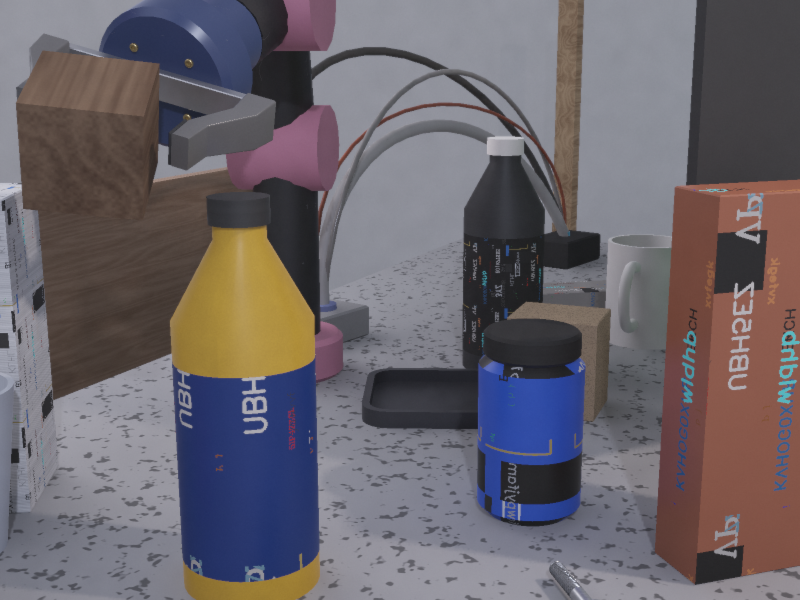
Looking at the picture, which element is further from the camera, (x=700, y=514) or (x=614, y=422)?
(x=614, y=422)

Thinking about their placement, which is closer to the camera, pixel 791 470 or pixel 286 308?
pixel 286 308

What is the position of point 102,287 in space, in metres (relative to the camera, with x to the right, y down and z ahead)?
(-0.354, -0.015, 1.294)

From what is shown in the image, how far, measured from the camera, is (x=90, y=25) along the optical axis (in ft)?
12.269

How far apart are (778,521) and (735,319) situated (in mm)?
116

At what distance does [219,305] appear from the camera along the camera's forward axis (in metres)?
0.502

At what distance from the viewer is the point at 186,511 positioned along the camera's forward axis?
1.745ft

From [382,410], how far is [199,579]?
26.6 centimetres

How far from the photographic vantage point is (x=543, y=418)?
59.8 centimetres

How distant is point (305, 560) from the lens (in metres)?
0.540

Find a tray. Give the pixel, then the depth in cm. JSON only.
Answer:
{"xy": [421, 398], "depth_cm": 83.4}

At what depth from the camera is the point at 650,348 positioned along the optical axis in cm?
97.5

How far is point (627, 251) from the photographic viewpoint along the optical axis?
37.94 inches

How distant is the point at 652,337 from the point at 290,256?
1.108ft

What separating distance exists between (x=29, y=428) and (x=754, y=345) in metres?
0.410

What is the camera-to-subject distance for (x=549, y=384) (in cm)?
59.4

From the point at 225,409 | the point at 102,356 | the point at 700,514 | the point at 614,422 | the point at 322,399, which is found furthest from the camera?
the point at 102,356

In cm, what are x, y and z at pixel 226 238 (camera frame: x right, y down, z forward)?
(-8.1, -2.9, 51.0)
